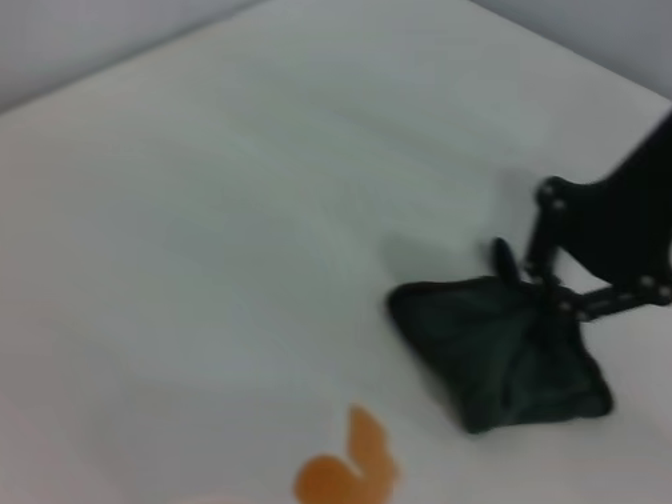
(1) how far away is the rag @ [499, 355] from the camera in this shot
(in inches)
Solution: 17.4 in.
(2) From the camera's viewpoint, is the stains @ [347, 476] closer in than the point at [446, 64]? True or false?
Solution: True.
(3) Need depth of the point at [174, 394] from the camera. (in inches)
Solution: 14.8 in.
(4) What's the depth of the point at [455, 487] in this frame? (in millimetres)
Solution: 390 mm.
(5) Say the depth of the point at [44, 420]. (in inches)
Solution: 13.6 in.
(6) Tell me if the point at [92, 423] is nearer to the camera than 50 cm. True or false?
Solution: True.
